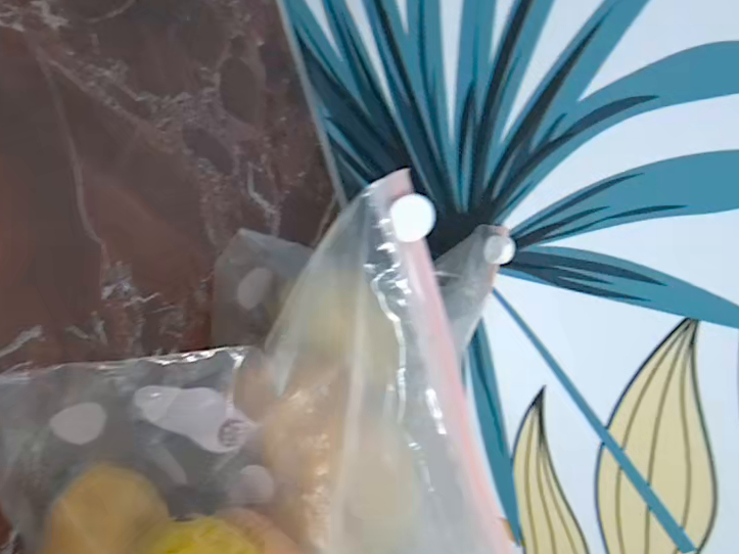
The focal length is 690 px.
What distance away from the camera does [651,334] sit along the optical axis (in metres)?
0.470

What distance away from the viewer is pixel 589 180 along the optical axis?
1.474ft

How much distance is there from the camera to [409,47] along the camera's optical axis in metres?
0.461

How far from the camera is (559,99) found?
0.440 m

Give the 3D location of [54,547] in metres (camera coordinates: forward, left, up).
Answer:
(0.251, 0.125, -0.103)

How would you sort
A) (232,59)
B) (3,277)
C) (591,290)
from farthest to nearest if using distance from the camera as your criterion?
(591,290), (232,59), (3,277)

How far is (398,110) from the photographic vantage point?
47.9 cm

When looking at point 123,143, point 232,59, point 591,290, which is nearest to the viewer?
point 123,143

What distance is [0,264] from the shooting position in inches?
10.91

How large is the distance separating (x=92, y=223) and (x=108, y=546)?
0.487ft

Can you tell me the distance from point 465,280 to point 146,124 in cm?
21.7

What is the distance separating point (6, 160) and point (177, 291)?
0.112 m

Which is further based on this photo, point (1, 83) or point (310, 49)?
point (310, 49)

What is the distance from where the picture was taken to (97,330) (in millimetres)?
317

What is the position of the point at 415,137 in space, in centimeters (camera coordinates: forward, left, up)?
(48.2, -2.2, 8.0)

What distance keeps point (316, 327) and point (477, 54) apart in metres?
0.234

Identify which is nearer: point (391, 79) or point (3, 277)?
point (3, 277)

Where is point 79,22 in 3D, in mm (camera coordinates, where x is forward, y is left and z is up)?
(326, 140, 118)

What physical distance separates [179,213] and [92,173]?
57 mm

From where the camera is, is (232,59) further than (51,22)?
Yes

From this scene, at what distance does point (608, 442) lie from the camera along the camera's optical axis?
1.678 feet

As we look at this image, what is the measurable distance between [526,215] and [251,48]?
18.9 cm

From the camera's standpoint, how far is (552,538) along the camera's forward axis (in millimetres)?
563
